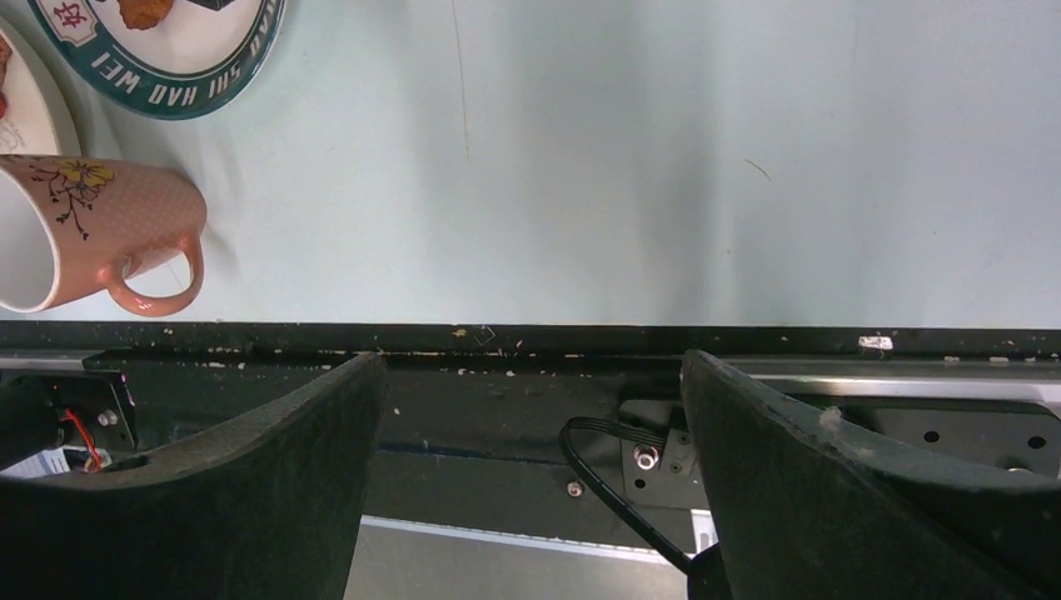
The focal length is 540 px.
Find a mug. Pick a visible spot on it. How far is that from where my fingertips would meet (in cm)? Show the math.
Where the fingertips would meet: at (533, 364), depth ≈ 14.9 cm
Mug: at (100, 218), depth ≈ 28.4 cm
Forward = object depth − fingertip depth = 28.4 − 14.9 = 13.5 cm
Right of the fingertips ≈ -23.2 cm
Down from the fingertips ≈ -6.2 cm
Straight-line distance = √(forward² + right² + down²) = √(13.5² + (-23.2)² + (-6.2)²) = 27.5 cm
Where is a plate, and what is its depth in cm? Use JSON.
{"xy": [174, 69], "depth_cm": 32.3}
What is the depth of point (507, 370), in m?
0.328
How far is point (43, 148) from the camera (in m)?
0.380
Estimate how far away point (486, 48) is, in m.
0.273
